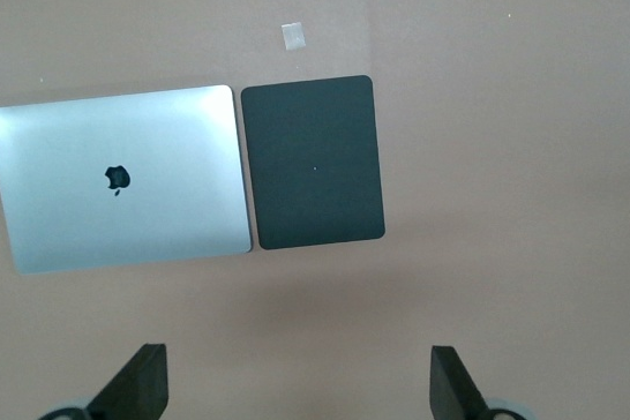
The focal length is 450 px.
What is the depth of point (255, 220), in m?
0.574
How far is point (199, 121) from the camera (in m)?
0.547
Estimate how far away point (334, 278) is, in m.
0.588
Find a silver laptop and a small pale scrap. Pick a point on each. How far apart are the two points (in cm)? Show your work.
Silver laptop: at (118, 179), depth: about 55.7 cm
Small pale scrap: at (294, 40), depth: about 54.5 cm
Gap across the image: about 27.9 cm
Depth gap = 55.7 - 54.5 = 1.2 cm
Total distance = sqrt(gap across the image^2 + depth gap^2) = sqrt(27.9^2 + 1.2^2) = 27.9 cm
